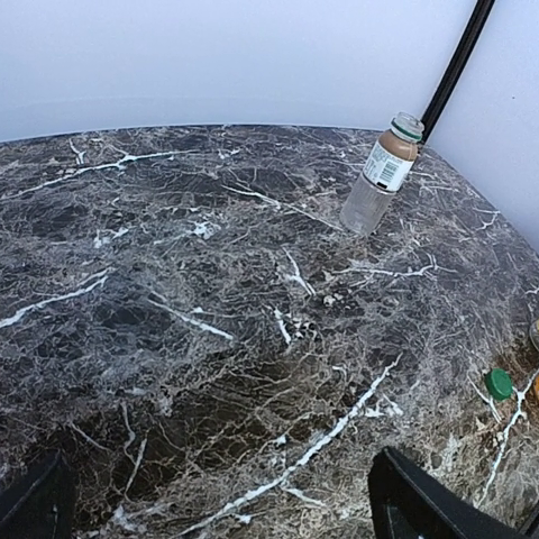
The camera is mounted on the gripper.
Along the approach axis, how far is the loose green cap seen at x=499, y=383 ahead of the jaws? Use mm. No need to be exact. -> 207 mm
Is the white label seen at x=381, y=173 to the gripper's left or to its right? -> right
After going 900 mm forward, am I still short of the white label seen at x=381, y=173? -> nope
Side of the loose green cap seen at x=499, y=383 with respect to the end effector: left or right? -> right
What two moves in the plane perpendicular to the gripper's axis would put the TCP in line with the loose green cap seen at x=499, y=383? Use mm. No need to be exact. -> right by 328 mm, down by 175 mm
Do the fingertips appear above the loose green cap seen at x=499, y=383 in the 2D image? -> nope
